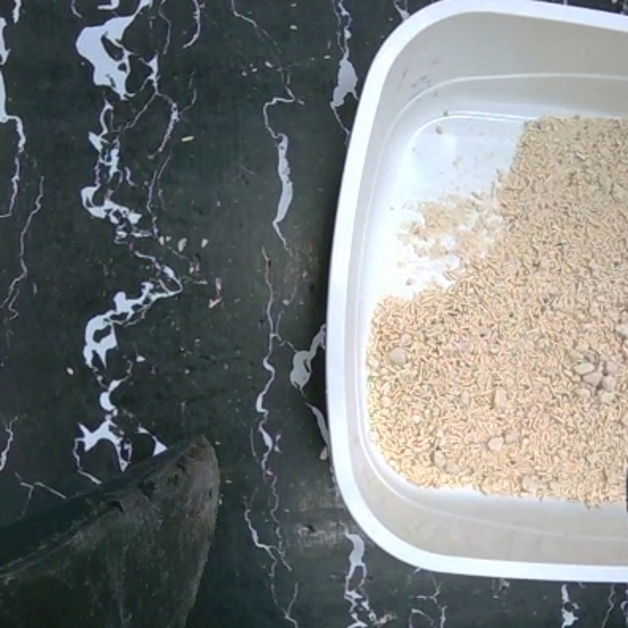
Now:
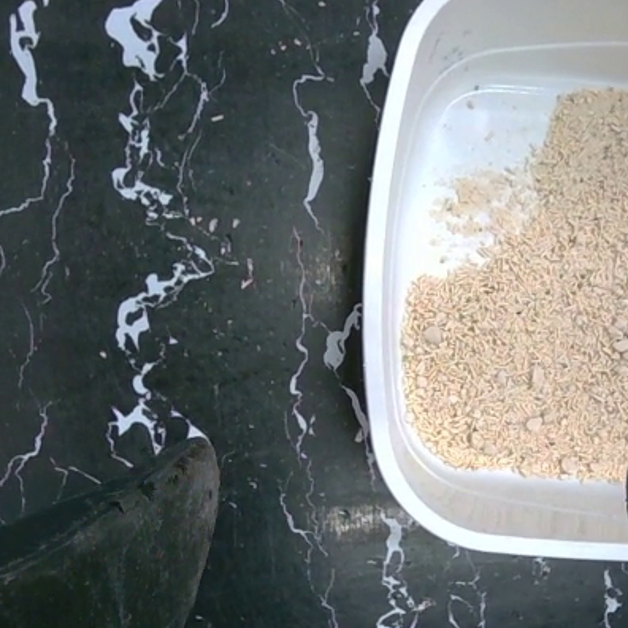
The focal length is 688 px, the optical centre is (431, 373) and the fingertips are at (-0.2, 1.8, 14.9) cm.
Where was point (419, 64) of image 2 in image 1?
[388, 89]
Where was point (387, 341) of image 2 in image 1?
[352, 361]
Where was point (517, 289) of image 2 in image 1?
[481, 312]
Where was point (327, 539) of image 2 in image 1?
[291, 554]
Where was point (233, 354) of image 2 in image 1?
[201, 372]
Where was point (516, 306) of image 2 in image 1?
[479, 329]
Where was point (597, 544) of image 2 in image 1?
[549, 565]
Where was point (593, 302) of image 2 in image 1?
[556, 325]
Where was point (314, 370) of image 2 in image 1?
[281, 388]
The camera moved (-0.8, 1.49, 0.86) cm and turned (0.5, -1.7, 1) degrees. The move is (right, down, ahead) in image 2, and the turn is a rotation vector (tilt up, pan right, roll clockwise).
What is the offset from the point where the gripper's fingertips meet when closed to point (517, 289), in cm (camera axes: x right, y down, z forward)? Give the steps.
Match in image 1: (481, 312)
Lens distortion: small
Without the rotation = (481, 312) rotated by (-0.5, 1.7, -1) degrees = (501, 317)
Parallax in y = 317 - 289 = 28 px
Pixels from centre = 317 - 373 = -56 px
Depth = (focal length * move down - pixels from centre * move ahead) / parallax = (688 * 1.49 - (-56) * 0.86) / 28 = (1025.12 - (-48.16)) / 28 = 1073.28 / 28 = 38.3 cm
Right of the camera = (x - centre x) * depth / focal length = (517 - 431) * 38.3 / 688 = 4.8 cm
Down from the camera = (y - centre y) * depth / focal length = (289 - 373) * 38.3 / 688 = -4.7 cm
From the fingertips = (right, down, depth) - fingertips = (4.8, -4.7, 38.3) - (-0.2, 1.8, 14.9) = (5.0, -6.5, 23.4) cm
If I closed now, would that point be between the fingertips? no
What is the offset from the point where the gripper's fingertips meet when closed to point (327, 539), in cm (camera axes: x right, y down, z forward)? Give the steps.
Match in image 1: (291, 554)
Lens distortion: small
Without the rotation = (291, 554) rotated by (-0.5, 1.7, -1) degrees = (315, 562)
Parallax in y = 562 - 539 = 23 px
Pixels from centre = 562 - 373 = 189 px
Depth = (focal length * move down - pixels from centre * move ahead) / parallax = (688 * 1.49 - 189 * 0.86) / 23 = (1025.12 - 162.54) / 23 = 862.58 / 23 = 37.5 cm
Right of the camera = (x - centre x) * depth / focal length = (327 - 431) * 37.5 / 688 = -5.7 cm
Down from the camera = (y - centre y) * depth / focal length = (539 - 373) * 37.5 / 688 = 9.0 cm
From the fingertips = (right, down, depth) - fingertips = (-5.7, 9.0, 37.5) - (-0.2, 1.8, 14.9) = (-5.5, 7.2, 22.6) cm
If I closed now, would that point be between the fingertips? no
